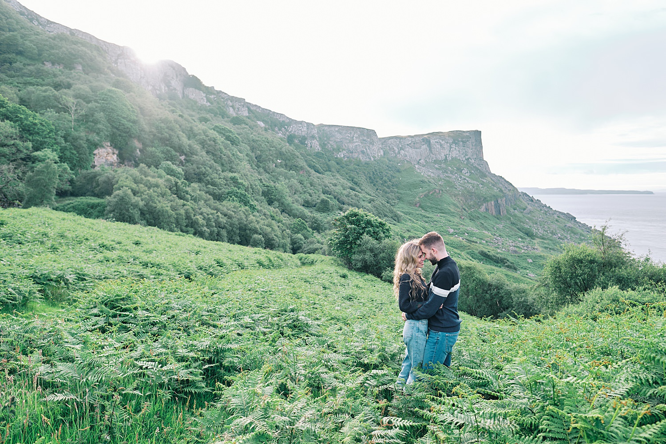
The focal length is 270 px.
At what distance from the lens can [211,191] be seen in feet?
212

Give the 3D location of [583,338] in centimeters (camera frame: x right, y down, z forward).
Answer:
(491, 228, 535)

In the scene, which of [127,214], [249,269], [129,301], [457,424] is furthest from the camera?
[127,214]

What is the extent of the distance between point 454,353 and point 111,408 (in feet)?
19.1

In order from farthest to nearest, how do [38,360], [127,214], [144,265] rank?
1. [127,214]
2. [144,265]
3. [38,360]

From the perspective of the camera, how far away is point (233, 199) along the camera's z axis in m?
63.9

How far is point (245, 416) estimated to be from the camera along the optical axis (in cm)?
335

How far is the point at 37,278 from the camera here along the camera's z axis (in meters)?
8.38

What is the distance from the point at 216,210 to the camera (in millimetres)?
54750

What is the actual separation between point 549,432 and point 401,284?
2.44 m

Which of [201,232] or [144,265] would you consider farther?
[201,232]

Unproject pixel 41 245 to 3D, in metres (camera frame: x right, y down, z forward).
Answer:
(-13.79, 1.10, 12.91)

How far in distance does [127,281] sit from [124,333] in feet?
15.4

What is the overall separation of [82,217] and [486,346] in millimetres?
31649

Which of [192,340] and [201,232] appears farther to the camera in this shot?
[201,232]

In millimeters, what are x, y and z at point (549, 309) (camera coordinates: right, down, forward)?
(20063, 8070, 25250)

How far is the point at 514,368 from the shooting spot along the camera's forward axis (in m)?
3.74

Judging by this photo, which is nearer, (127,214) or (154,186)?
(127,214)

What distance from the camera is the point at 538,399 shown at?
115 inches

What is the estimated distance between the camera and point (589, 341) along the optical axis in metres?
4.92

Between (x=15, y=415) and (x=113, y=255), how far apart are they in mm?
12741

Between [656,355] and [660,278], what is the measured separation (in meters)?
28.6

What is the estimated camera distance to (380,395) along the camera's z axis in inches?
180
